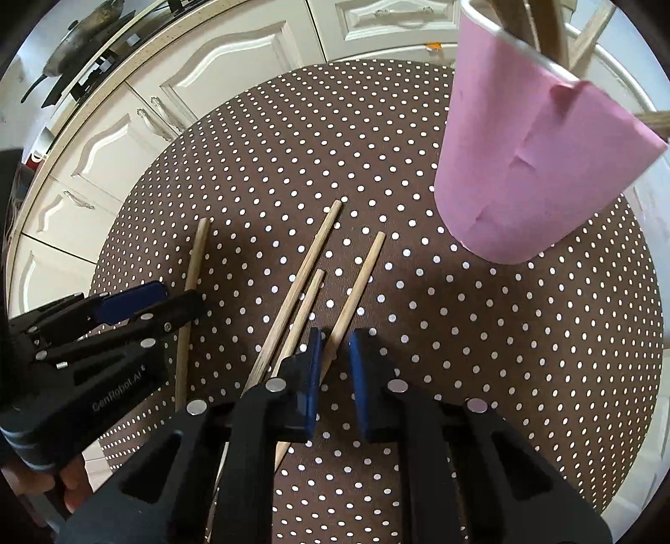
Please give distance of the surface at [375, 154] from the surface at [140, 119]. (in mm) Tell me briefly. Straight line: 610mm.
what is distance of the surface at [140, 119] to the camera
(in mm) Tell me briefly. 395mm from the camera.
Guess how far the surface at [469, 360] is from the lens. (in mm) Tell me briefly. 109mm.
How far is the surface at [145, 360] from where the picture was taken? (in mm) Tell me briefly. Depth: 69mm.
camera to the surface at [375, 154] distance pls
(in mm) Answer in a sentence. The depth is 149mm.
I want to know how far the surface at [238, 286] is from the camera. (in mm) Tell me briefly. Around 145mm.
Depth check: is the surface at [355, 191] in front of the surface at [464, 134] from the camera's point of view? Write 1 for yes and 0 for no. 0
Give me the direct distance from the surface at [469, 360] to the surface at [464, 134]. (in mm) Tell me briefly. Somewhere around 101mm.
